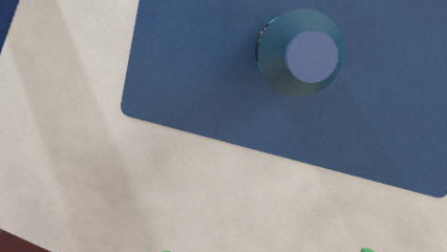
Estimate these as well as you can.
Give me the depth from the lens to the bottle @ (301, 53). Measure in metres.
0.206 metres.
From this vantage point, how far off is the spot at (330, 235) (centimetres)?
38.3 centimetres.
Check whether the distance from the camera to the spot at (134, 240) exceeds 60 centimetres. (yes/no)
No.
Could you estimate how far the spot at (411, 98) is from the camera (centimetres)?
33.9 centimetres.
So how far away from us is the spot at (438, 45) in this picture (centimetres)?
32.5 centimetres.
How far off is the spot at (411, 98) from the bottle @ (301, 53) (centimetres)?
19.5 centimetres.
